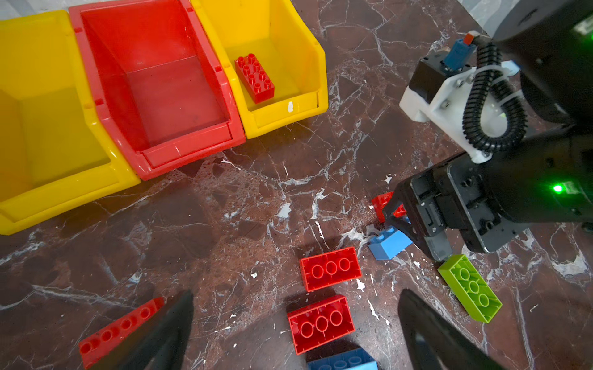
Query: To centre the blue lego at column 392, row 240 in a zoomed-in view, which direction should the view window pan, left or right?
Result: right
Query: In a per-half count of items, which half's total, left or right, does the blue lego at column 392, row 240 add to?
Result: right
